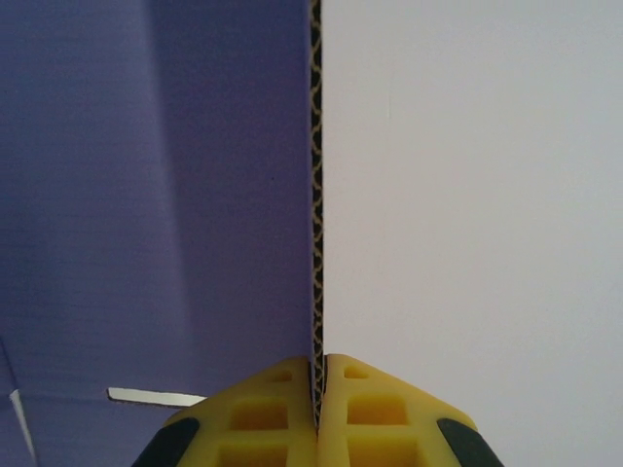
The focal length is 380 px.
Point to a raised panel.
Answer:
(157, 194)

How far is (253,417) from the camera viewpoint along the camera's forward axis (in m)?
0.07

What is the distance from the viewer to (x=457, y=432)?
58 millimetres

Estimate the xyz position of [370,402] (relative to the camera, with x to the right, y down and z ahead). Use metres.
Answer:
(0.011, 0.032, 0.071)

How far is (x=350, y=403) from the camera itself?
0.07 metres

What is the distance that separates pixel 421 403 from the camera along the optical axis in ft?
0.22

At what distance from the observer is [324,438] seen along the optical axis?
5.7 cm

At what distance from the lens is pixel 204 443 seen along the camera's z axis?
5.7 centimetres

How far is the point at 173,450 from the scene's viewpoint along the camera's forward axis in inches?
2.15

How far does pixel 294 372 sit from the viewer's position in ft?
0.27

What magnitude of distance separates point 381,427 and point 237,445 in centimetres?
2.3

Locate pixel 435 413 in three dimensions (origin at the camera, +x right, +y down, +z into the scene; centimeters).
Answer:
(2.1, 3.1, 6.4)
